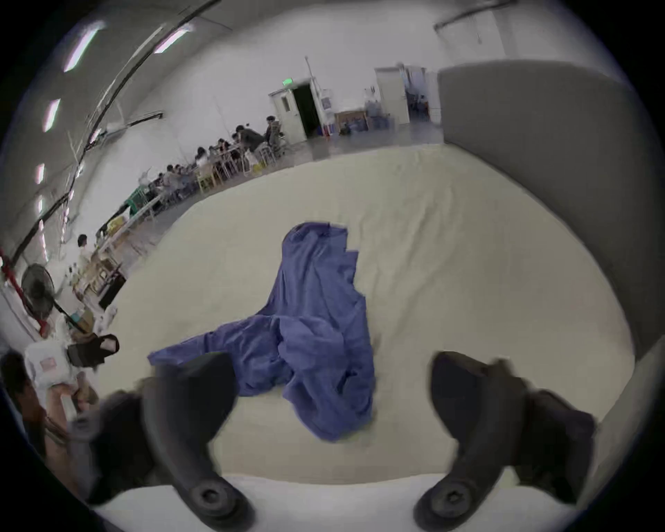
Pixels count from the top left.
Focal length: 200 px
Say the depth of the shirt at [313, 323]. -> 29 centimetres
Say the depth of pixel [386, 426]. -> 19 centimetres
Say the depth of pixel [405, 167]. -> 75 centimetres
